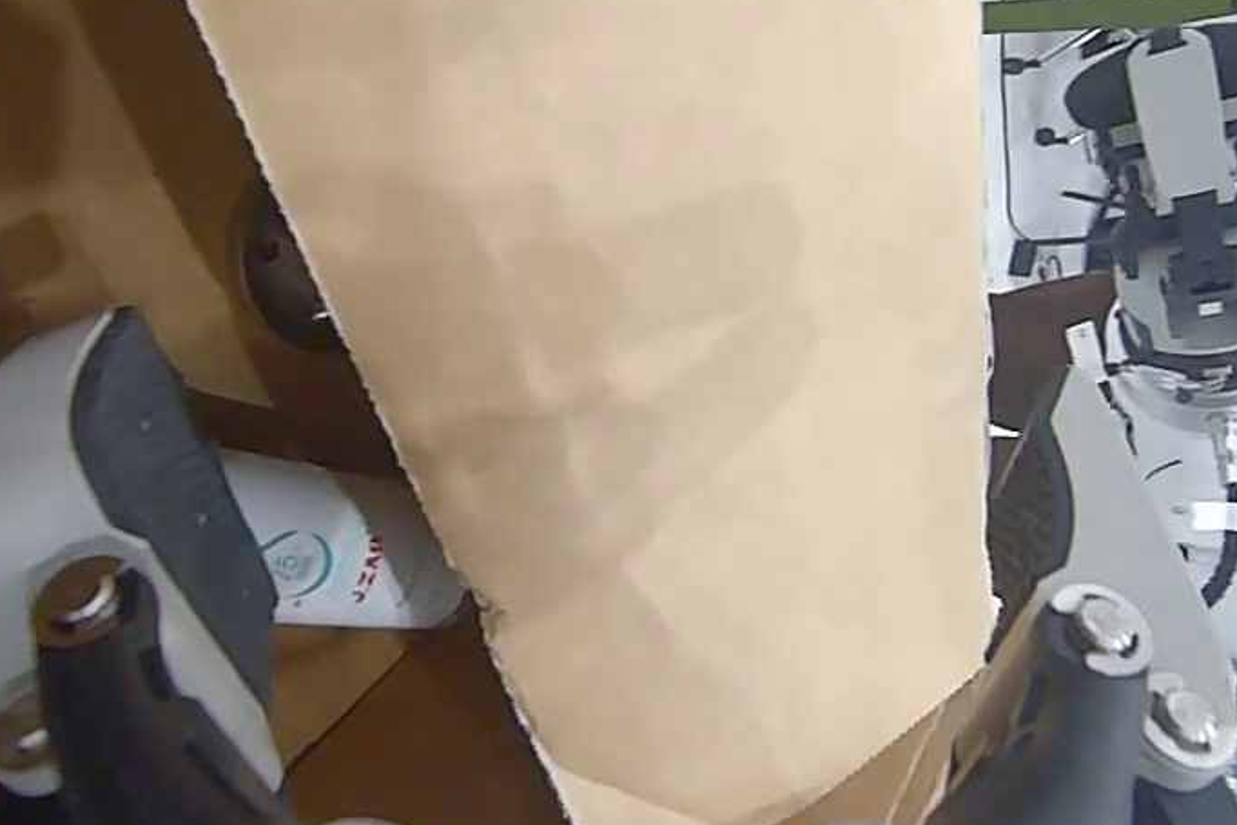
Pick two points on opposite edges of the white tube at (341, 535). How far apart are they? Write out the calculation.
Real size ≈ 3.8 cm
Opposite edges: (325, 627), (353, 475)
Size in the image = √((353 - 325)² + (627 - 475)²) = 155 px
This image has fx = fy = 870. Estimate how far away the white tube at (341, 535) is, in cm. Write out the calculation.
Depth = focal length · real size / size in the image = 870 · 3.8 / 155 = 21.3 cm
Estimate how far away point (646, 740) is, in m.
0.181
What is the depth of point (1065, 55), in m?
2.642
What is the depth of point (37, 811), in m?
0.076
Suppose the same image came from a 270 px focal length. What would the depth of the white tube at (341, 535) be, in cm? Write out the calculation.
Depth = focal length · real size / size in the image = 270 · 3.8 / 155 = 6.6 cm
